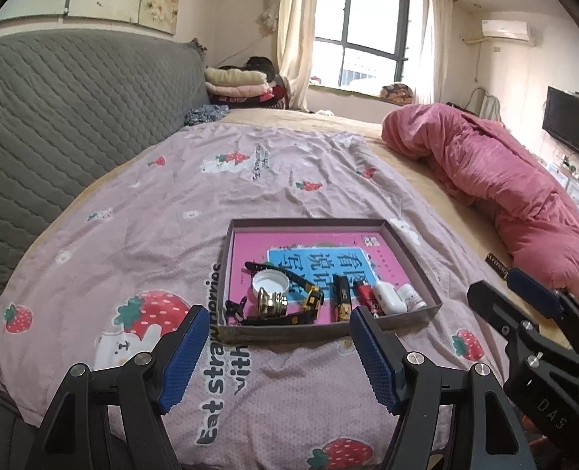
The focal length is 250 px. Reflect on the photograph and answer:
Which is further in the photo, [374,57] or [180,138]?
[374,57]

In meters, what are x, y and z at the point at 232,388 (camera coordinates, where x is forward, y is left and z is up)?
(0.222, 0.060, -0.165)

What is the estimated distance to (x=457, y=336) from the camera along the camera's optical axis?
0.281 m

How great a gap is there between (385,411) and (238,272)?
0.281 m

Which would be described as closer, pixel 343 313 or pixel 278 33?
pixel 343 313

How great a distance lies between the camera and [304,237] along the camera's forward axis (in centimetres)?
44.9

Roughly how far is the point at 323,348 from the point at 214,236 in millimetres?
272

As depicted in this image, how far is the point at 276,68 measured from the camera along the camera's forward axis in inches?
92.30

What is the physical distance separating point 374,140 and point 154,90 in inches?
45.58

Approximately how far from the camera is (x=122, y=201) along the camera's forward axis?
488 millimetres

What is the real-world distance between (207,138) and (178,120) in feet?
1.541

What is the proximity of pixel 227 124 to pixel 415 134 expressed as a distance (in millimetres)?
953

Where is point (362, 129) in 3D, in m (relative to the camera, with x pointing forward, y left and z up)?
(1.441, -0.474, 0.684)

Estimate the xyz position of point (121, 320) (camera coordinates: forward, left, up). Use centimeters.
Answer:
(25.7, 22.4, -11.2)

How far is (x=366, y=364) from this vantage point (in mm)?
90

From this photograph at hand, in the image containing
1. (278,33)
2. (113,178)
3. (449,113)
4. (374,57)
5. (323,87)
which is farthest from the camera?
(374,57)

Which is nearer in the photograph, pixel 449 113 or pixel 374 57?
pixel 449 113

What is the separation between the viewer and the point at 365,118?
2772mm

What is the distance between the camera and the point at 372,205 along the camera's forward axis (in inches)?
22.25

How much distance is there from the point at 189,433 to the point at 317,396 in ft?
0.475

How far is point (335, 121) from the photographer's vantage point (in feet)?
5.034

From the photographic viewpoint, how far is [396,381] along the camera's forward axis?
64mm

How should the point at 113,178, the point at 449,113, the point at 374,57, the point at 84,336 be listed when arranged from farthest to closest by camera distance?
the point at 374,57, the point at 449,113, the point at 113,178, the point at 84,336
